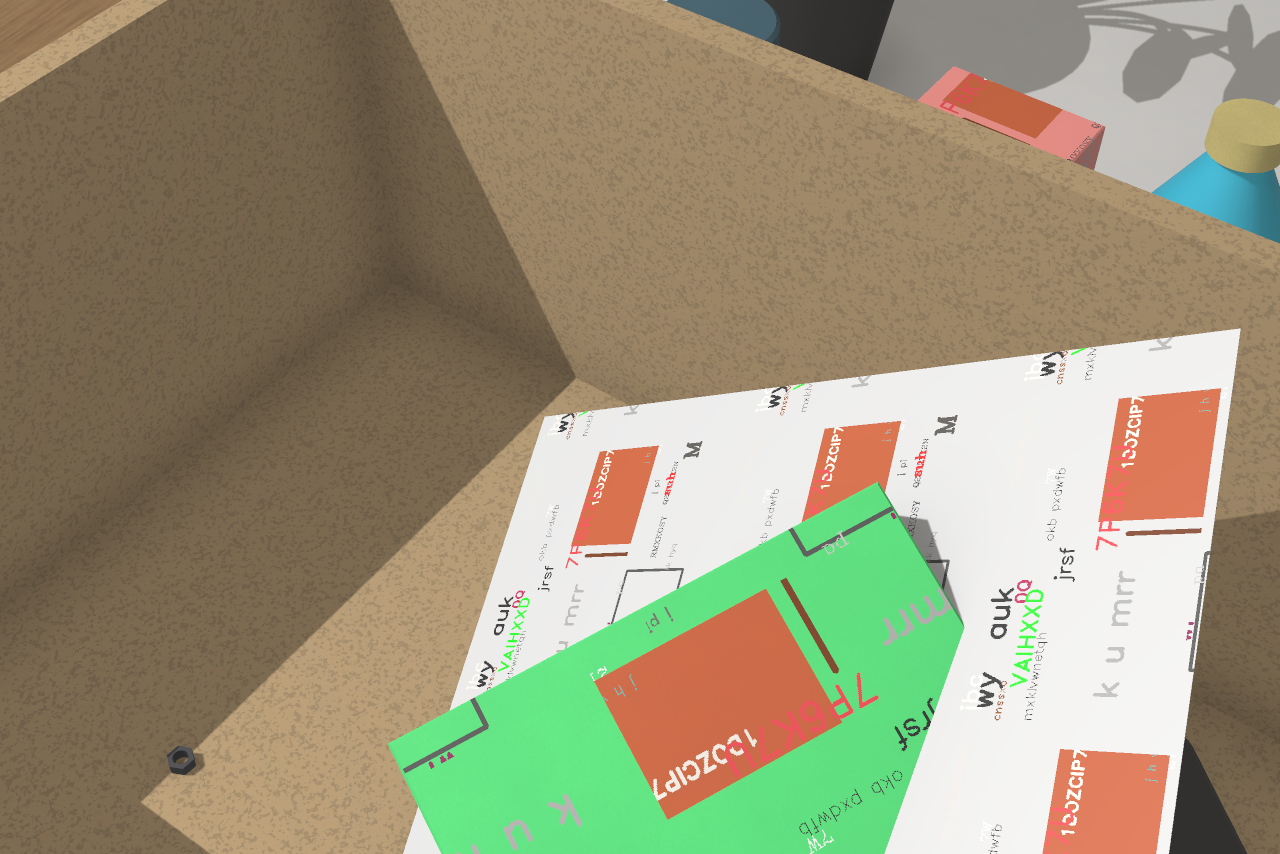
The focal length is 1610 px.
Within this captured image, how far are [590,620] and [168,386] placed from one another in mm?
241

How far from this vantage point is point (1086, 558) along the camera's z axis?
471 millimetres

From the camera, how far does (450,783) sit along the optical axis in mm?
473

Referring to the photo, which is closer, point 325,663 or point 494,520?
point 325,663

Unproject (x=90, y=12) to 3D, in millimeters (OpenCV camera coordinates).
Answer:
(-758, -572, 2227)

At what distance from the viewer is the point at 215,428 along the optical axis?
0.756 m

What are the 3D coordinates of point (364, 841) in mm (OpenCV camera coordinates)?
(-105, 158, 616)

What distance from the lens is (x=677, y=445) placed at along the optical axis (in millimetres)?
612

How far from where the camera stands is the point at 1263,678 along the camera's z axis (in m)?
0.630

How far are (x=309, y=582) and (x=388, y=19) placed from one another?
0.808ft

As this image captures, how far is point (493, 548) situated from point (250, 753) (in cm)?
13.7

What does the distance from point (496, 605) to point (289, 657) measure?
9.9 cm

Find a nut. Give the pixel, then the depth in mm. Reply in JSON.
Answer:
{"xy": [180, 754], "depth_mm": 638}

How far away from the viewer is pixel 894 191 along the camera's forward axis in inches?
23.13

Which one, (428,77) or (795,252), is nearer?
(795,252)

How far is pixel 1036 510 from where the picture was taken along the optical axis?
490mm

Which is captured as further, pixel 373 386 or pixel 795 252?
pixel 373 386

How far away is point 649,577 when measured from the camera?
0.588m
